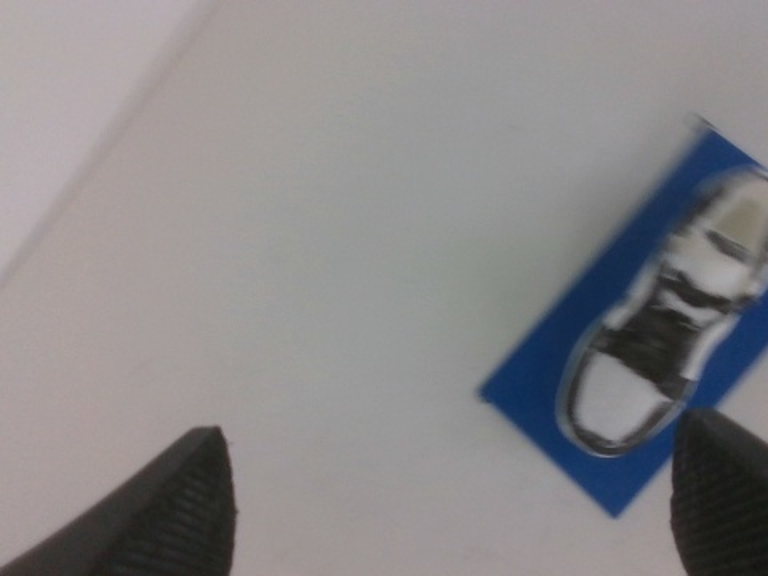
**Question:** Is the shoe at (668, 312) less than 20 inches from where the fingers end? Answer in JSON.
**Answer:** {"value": true}

